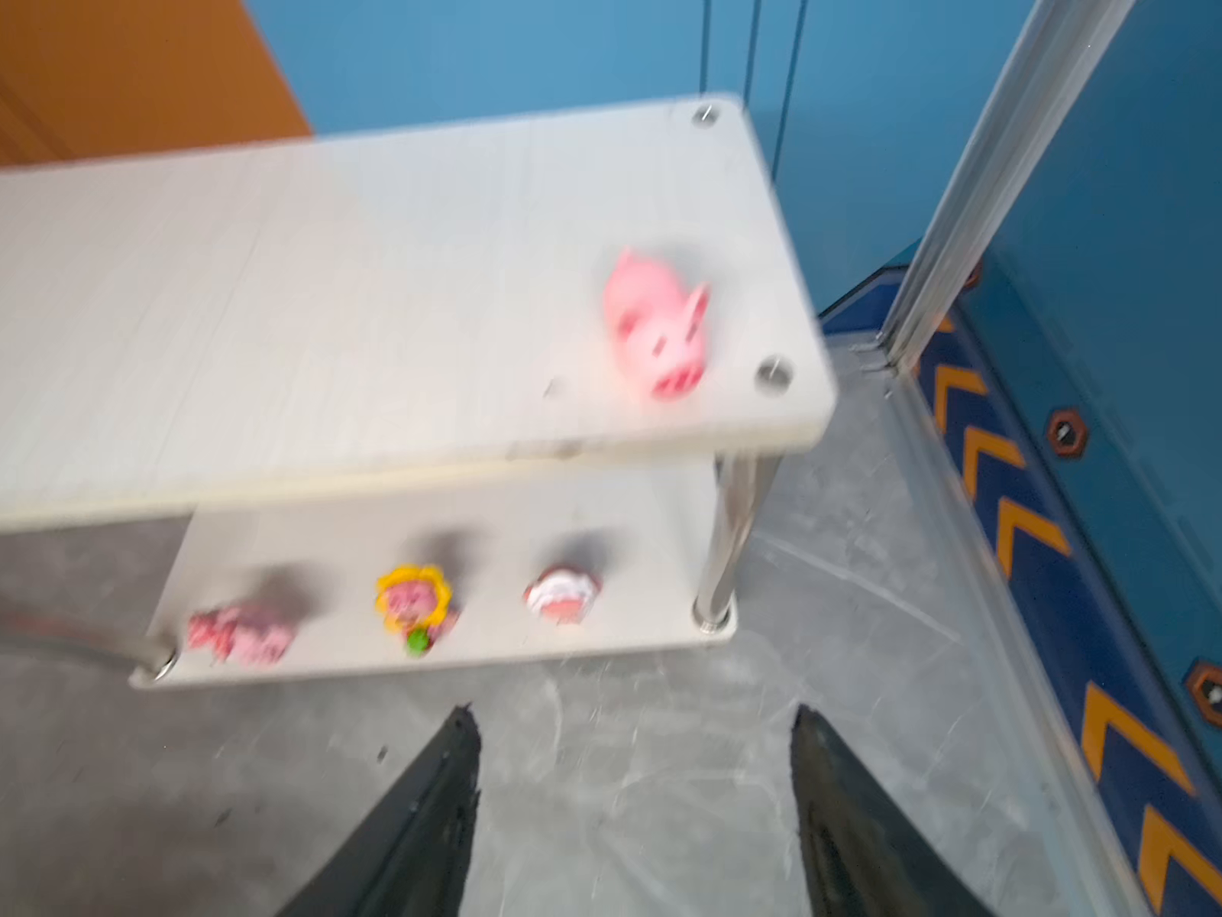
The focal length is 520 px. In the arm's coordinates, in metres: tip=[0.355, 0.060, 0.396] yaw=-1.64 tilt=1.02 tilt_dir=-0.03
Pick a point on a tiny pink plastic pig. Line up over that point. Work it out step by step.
Tiny pink plastic pig: pixel (654, 316)
Going straight down, the gripper lands at: (660, 770)
Offset right in the image ≈ 0.007 m
Offset up in the image ≈ 0.111 m
Image right, in the arm's axes = (cos(yaw), sin(yaw)) = (cos(-1.64), sin(-1.64)) = (-0.069, -0.998)
Image up, in the arm's axes = (-sin(yaw), cos(yaw)) = (0.998, -0.069)
Move = offset right × image right + offset up × image up = 0.007 × (-0.069, -0.998) + 0.111 × (0.998, -0.069) = (0.110, -0.015) m
New position = tip + move = (0.355, 0.060) + (0.110, -0.015) = (0.465, 0.045) m
Distance to move = √(0.110² + (-0.015)²) = 0.111 m
Lined up already (within 0.02 m)? 0.111 ≥ 0.02, so no
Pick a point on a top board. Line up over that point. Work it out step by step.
Top board: pixel (236, 326)
Going straight down, the gripper lands at: (660, 770)
Offset right in the image ≈ -0.159 m
Offset up in the image ≈ 0.140 m
Image right, in the arm's axes = (cos(yaw), sin(yaw)) = (cos(-1.64), sin(-1.64)) = (-0.069, -0.998)
Image up, in the arm's axes = (-sin(yaw), cos(yaw)) = (0.998, -0.069)
Move = offset right × image right + offset up × image up = -0.159 × (-0.069, -0.998) + 0.140 × (0.998, -0.069) = (0.151, 0.149) m
New position = tip + move = (0.355, 0.060) + (0.151, 0.149) = (0.506, 0.209) m
Distance to move = √(0.151² + 0.149²) = 0.212 m
Lined up already (within 0.02 m)? 0.212 ≥ 0.02, so no
